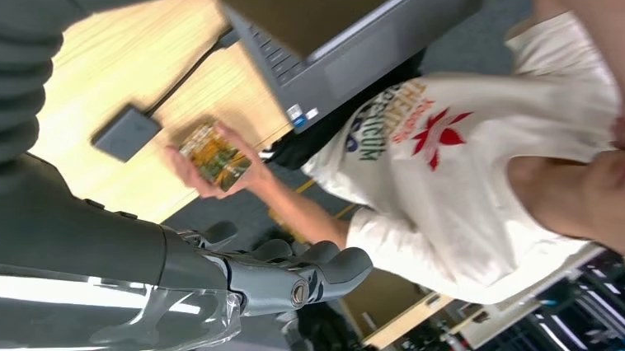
[request] I'm about to grab the small dark adapter near (130,128). How wide is it? (Unit: centimetres) A rough figure will do.
[reply] 7
[request] Work out how far the small dark adapter near (130,128) is from the camera's viewpoint. (Unit: centimetres) A rough figure will do.
[reply] 43
